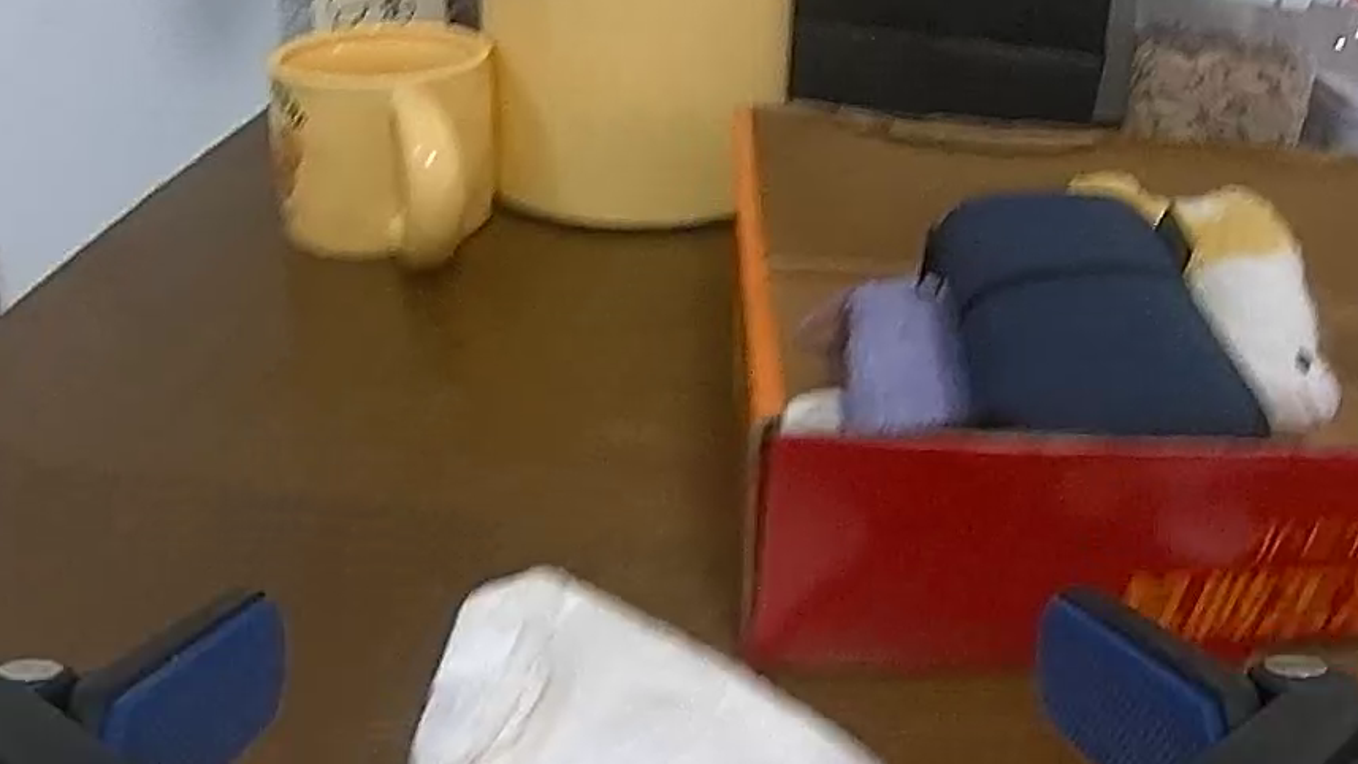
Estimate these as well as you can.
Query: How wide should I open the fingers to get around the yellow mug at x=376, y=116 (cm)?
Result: 9.3 cm
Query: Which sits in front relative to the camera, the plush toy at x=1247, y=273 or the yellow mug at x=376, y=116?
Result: The plush toy
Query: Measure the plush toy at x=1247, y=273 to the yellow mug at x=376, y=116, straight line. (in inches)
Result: 12.8 in
